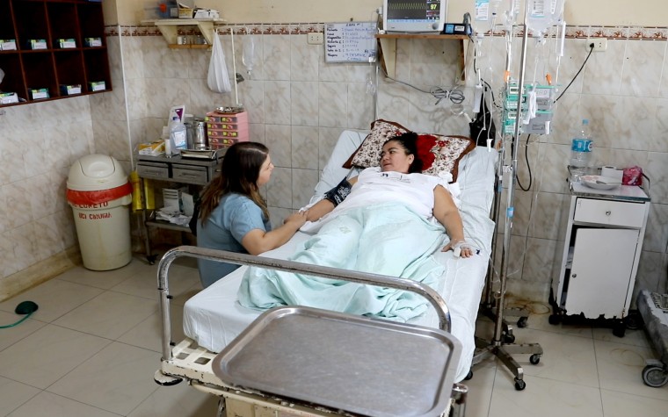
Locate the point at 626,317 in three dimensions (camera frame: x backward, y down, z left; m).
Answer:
(-3.02, 0.57, -1.53)

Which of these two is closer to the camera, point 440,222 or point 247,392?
point 247,392

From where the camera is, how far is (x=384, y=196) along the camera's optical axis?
2.70m

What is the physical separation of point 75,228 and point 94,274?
0.41 metres

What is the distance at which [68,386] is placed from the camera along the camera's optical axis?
8.62 ft

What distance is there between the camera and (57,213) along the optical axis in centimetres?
385

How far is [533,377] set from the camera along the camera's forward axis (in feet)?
8.85

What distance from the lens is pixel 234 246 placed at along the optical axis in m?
2.49

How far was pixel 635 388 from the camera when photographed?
8.55 ft

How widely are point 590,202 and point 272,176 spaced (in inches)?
78.3

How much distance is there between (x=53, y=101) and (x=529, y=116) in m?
2.93

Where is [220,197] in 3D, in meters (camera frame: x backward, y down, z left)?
(-2.45, -0.05, 0.48)

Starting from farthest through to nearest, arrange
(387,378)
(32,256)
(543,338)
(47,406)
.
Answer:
(32,256)
(543,338)
(47,406)
(387,378)

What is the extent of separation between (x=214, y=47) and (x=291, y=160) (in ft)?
2.84

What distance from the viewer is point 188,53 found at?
3830 mm

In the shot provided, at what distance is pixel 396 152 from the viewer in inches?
117

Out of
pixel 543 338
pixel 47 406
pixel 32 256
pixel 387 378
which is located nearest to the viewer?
pixel 387 378

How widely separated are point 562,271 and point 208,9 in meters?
2.65

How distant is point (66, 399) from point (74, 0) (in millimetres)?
2363

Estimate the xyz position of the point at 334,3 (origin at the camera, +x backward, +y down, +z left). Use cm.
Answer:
(-341, -121, 0)

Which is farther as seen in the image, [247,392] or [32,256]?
[32,256]

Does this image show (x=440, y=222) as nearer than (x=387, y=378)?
No

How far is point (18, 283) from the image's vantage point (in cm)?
356
